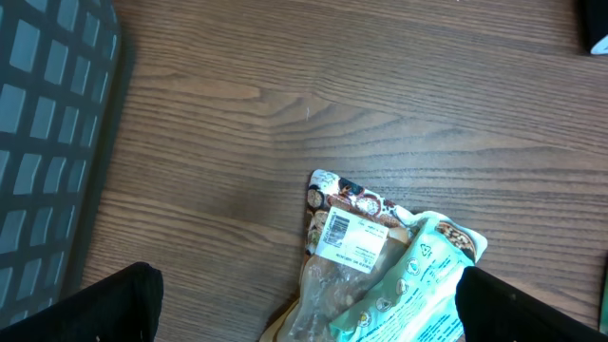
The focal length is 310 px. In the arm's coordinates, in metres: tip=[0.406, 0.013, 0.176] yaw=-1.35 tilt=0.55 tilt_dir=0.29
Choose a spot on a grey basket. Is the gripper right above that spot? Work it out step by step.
Grey basket: pixel (60, 33)
Going straight down, the gripper lands at: (312, 232)
Gap right in the picture ≈ -0.156 m
Gap up in the picture ≈ 0.125 m
Picture right, in the arm's axes = (cos(yaw), sin(yaw)) = (cos(-1.35), sin(-1.35)) = (0.219, -0.976)
Picture up, in the arm's axes = (-sin(yaw), cos(yaw)) = (0.976, 0.219)
Move = gap right × picture right + gap up × picture up = -0.156 × (0.219, -0.976) + 0.125 × (0.976, 0.219) = (0.088, 0.180) m
New position = tip + move = (0.406, 0.013) + (0.088, 0.180) = (0.494, 0.193) m
Length of the move = √(0.088² + 0.180²) = 0.200 m
Lined up (within 0.02 m)? 0.200 ≥ 0.02, so no
